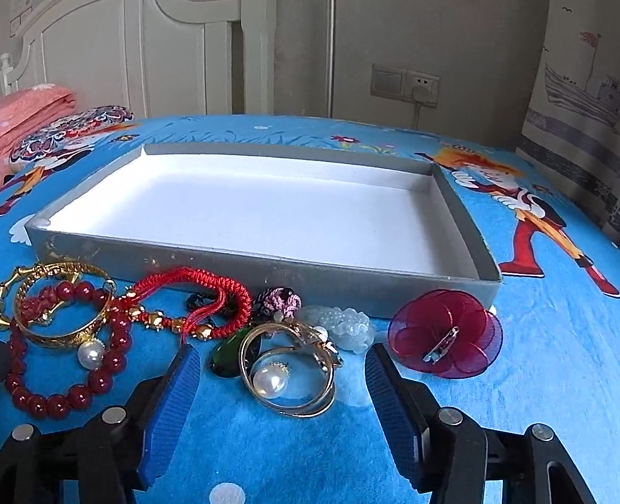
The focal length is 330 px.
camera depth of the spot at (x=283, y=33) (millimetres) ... 738
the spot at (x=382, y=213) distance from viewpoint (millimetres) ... 250
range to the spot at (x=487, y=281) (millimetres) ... 156
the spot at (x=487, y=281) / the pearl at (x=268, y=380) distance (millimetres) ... 120
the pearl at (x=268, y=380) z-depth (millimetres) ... 119
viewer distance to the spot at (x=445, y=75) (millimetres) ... 694
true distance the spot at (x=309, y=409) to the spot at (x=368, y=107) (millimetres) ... 824
